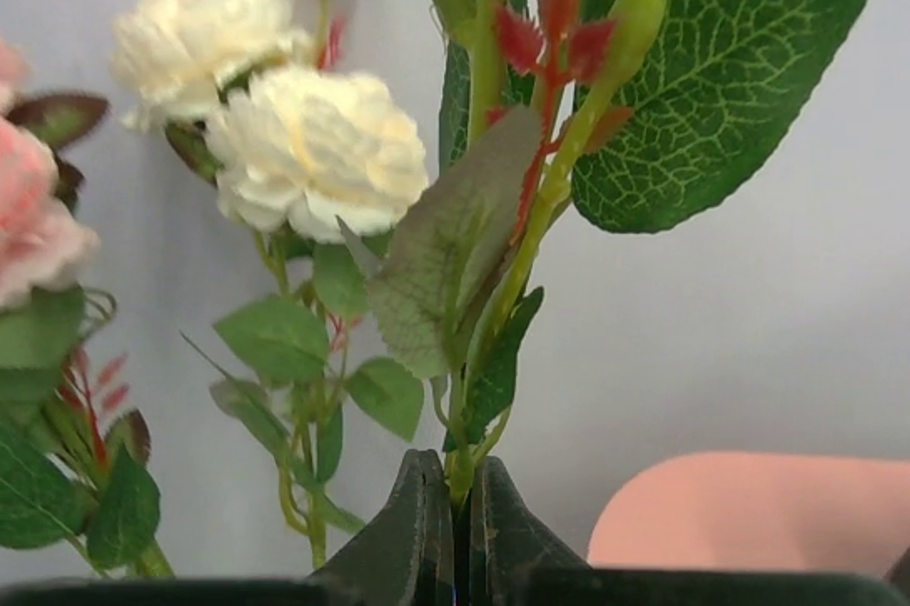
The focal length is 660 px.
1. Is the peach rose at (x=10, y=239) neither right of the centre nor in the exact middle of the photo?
yes
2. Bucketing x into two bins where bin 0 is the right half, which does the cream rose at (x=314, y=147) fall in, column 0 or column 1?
column 1
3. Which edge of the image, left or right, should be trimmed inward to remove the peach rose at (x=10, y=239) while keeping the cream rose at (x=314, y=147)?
left
